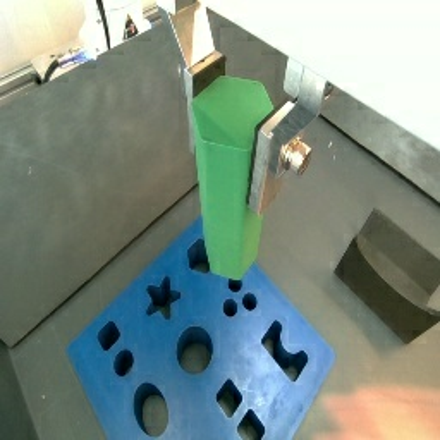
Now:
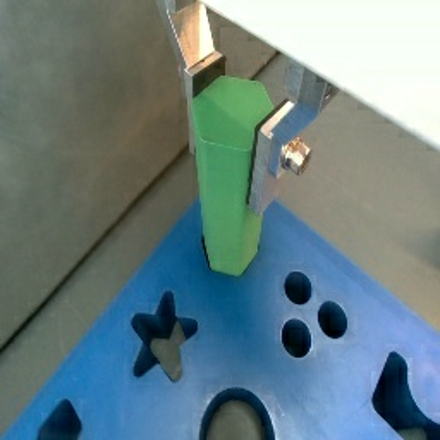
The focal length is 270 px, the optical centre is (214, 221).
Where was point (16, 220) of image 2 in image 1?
[83, 226]
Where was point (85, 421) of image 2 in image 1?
[121, 332]
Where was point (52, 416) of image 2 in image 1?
[103, 328]
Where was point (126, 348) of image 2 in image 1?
[143, 301]
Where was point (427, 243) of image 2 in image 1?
[321, 275]
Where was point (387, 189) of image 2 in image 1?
[305, 241]
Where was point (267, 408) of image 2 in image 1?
[211, 338]
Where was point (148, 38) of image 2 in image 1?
[167, 128]
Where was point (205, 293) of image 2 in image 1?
[186, 280]
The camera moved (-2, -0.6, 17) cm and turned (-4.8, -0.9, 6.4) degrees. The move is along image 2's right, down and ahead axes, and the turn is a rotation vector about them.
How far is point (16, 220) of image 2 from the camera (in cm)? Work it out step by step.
Match in image 1: (83, 226)
Lens distortion: small
Corrected for the turn = (83, 226) rotated by (4.8, 0.9, -6.4) degrees = (88, 218)
Shift in x = 88 - 16 = 72 px
Pixels from centre = 88 - 214 = -126 px
Depth = (focal length * move right - pixels from centre * move ahead) / shift = (270 * (-2) - (-126) * 17) / 72 = (-540 - (-2142)) / 72 = 1602 / 72 = 22.2 cm
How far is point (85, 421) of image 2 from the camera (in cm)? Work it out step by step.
Match in image 1: (121, 332)
Lens distortion: small, but non-square pixels can throw off triangulation
Depth by eye ≈ 15.7 cm
